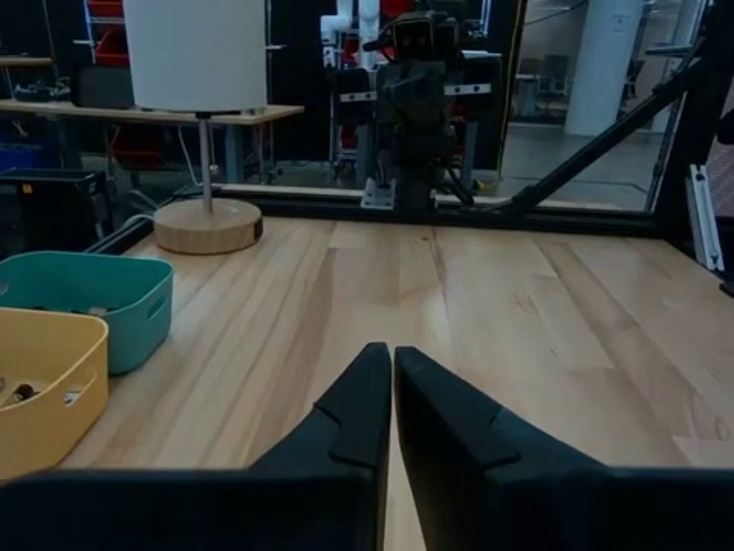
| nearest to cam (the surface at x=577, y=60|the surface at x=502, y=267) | The surface at x=502, y=267 |
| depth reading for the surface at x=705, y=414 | 36.7 centimetres |
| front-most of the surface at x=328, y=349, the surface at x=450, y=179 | The surface at x=328, y=349 |
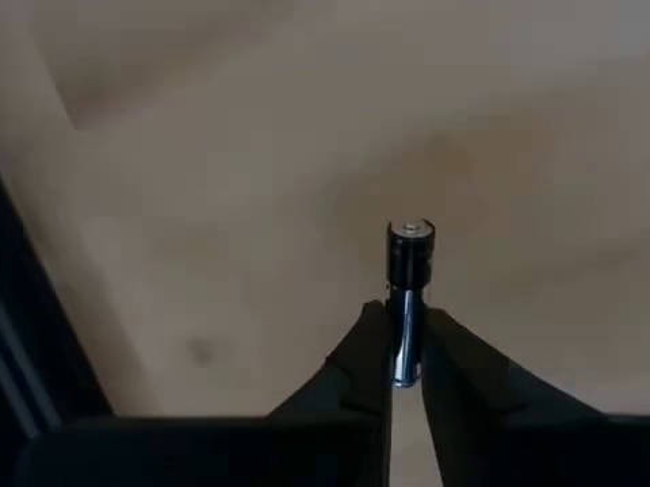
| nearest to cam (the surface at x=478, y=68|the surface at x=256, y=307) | The surface at x=478, y=68 |
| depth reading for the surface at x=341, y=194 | 13.0 centimetres |
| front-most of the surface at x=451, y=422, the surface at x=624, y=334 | The surface at x=451, y=422 |
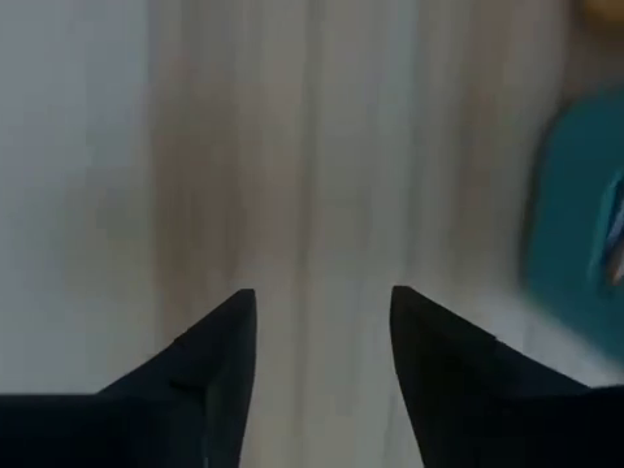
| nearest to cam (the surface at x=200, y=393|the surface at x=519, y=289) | The surface at x=200, y=393 |
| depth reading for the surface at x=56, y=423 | 3.4 centimetres |
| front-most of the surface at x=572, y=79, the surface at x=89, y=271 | The surface at x=89, y=271 |
